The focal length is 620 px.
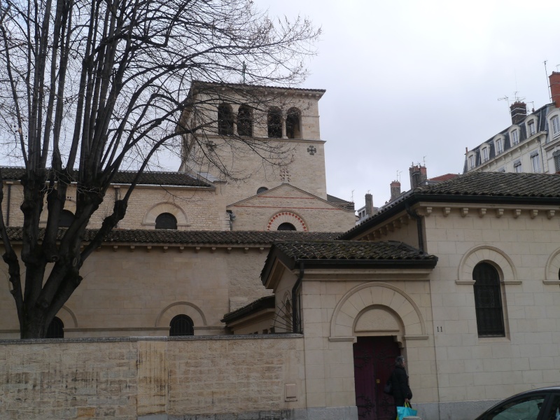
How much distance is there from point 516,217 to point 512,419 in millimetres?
9321

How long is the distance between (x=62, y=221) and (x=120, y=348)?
15.0 meters

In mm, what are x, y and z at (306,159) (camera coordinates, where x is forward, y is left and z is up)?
(38469, -1678, 3116)

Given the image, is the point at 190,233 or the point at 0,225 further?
the point at 190,233

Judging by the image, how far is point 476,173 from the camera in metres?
17.8

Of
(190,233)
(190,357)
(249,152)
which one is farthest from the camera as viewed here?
(249,152)

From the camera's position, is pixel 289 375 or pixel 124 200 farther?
pixel 124 200

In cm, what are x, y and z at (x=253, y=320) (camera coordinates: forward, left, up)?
(1973, 84, -354)

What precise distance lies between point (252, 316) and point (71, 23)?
32.4 ft

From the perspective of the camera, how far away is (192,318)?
23.1m

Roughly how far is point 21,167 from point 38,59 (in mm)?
15806

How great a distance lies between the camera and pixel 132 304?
22391mm

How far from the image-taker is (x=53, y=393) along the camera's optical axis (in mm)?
12039

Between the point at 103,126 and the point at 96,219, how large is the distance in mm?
13148

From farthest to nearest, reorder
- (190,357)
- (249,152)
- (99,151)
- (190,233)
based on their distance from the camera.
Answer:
(249,152), (190,233), (99,151), (190,357)

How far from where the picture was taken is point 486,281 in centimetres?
1523

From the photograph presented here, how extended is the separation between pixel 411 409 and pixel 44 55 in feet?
36.7

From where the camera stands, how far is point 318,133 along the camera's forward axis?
1550 inches

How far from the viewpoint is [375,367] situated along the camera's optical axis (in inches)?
558

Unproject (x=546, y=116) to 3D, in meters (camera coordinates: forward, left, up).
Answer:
(47.69, -20.56, 7.21)

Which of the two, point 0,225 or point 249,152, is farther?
point 249,152

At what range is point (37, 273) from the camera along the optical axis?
1448 cm

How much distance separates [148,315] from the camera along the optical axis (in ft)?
73.7
